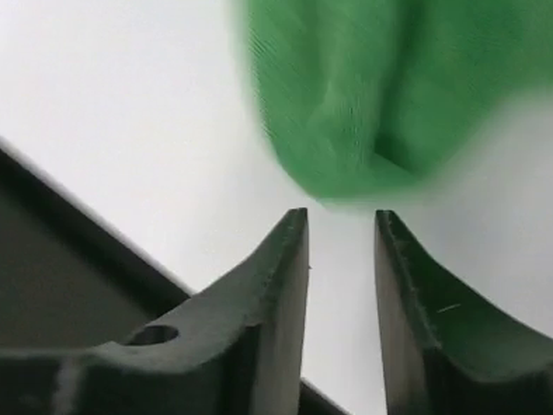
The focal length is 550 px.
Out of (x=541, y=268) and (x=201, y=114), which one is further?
(x=201, y=114)

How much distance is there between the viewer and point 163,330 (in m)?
0.077

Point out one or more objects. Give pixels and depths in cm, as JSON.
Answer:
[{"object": "green towel", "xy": [445, 21], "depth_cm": 18.9}]

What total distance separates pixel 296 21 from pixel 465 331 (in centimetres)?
16.3

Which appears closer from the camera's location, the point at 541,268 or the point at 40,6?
the point at 541,268

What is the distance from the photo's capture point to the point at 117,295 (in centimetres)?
26.1

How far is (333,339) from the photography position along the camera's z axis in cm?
22.5

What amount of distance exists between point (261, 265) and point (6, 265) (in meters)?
0.228

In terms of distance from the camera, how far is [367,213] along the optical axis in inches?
8.68

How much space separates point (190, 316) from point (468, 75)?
14.9 cm

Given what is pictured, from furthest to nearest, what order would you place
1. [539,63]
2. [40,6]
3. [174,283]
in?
[40,6] > [174,283] > [539,63]

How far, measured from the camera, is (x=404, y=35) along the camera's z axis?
19.1 centimetres

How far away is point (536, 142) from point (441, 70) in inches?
1.82

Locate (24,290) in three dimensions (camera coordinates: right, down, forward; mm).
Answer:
(-123, 42, 283)

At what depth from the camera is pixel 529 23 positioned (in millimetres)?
181

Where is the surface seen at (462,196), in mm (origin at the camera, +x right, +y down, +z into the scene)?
(72, -4, 207)

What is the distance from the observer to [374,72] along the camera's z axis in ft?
0.628

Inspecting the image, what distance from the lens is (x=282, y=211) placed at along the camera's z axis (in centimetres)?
23.9
